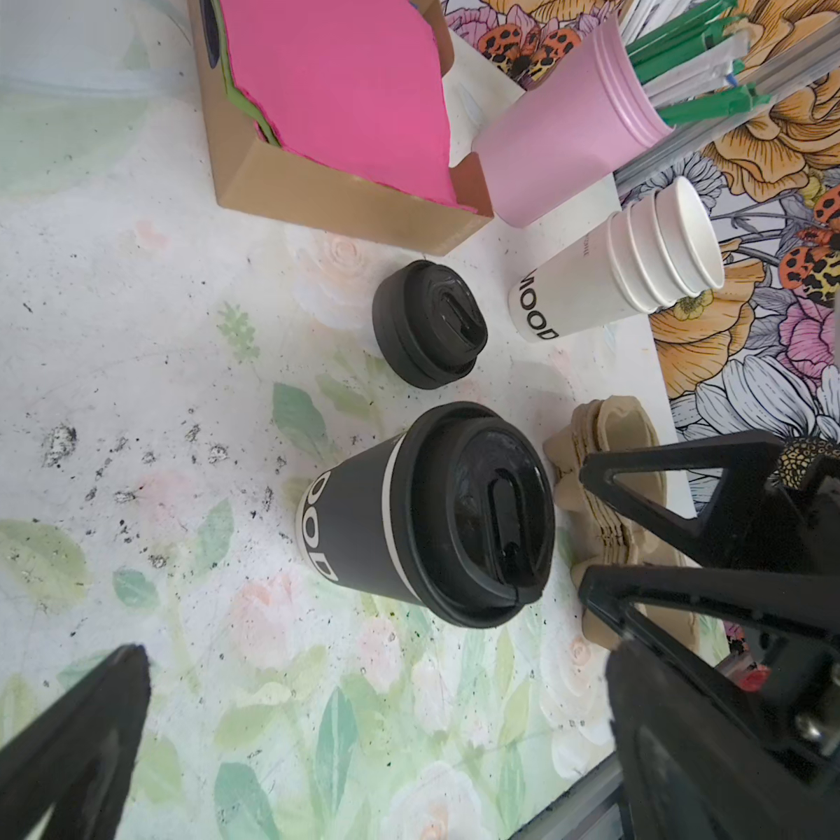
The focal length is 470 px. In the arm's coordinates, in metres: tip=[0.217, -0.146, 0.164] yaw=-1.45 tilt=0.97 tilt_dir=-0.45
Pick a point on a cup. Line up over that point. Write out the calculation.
Cup: at (428, 520)
Spot straight below the gripper: (167, 613)
Offset right in the image: about 0.059 m
Offset up in the image: about 0.035 m
Image right, in the arm's axes = (cos(yaw), sin(yaw)) = (cos(-1.45), sin(-1.45)) = (0.121, -0.993)
Image up, in the arm's axes = (-sin(yaw), cos(yaw)) = (0.993, 0.121)
Move = offset right * image right + offset up * image up = 0.059 * (0.121, -0.993) + 0.035 * (0.993, 0.121) = (0.042, -0.054) m
New position = tip + move = (0.217, -0.146) + (0.042, -0.054) = (0.259, -0.200) m
Length of the move = sqrt(0.042^2 + (-0.054)^2) = 0.068 m
Lined up to begin with (within 0.02 m)? 0.068 >= 0.02, so no
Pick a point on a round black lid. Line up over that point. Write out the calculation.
Round black lid: at (428, 316)
Spot straight below the gripper: (167, 613)
Offset right in the image: about 0.139 m
Offset up in the image: about 0.172 m
Image right, in the arm's axes = (cos(yaw), sin(yaw)) = (cos(-1.45), sin(-1.45)) = (0.121, -0.993)
Image up, in the arm's axes = (-sin(yaw), cos(yaw)) = (0.993, 0.121)
Move = offset right * image right + offset up * image up = 0.139 * (0.121, -0.993) + 0.172 * (0.993, 0.121) = (0.188, -0.117) m
New position = tip + move = (0.217, -0.146) + (0.188, -0.117) = (0.405, -0.263) m
Length of the move = sqrt(0.188^2 + (-0.117)^2) = 0.221 m
Lined up to begin with (within 0.02 m)? 0.221 >= 0.02, so no
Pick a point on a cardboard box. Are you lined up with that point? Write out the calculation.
Cardboard box: at (269, 182)
Spot straight below the gripper: (167, 613)
Offset right in the image: about 0.023 m
Offset up in the image: about 0.220 m
Image right, in the arm's axes = (cos(yaw), sin(yaw)) = (cos(-1.45), sin(-1.45)) = (0.121, -0.993)
Image up, in the arm's axes = (-sin(yaw), cos(yaw)) = (0.993, 0.121)
Move = offset right * image right + offset up * image up = 0.023 * (0.121, -0.993) + 0.220 * (0.993, 0.121) = (0.221, 0.004) m
New position = tip + move = (0.217, -0.146) + (0.221, 0.004) = (0.438, -0.142) m
Length of the move = sqrt(0.221^2 + 0.004^2) = 0.221 m
Lined up (within 0.02 m)? 0.221 >= 0.02, so no
